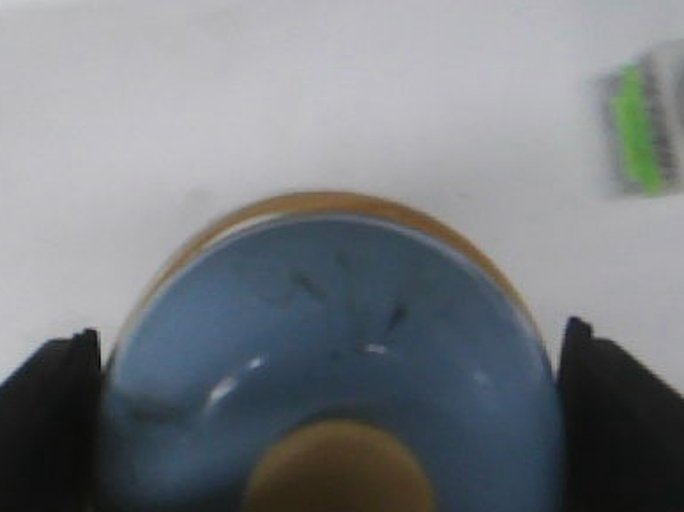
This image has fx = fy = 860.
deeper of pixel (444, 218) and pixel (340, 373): pixel (444, 218)
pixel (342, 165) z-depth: 24.5 centimeters
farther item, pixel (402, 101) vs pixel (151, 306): pixel (402, 101)
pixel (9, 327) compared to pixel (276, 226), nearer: pixel (276, 226)
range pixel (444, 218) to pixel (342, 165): 3.3 centimeters
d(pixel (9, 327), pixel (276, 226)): 16.1 centimeters
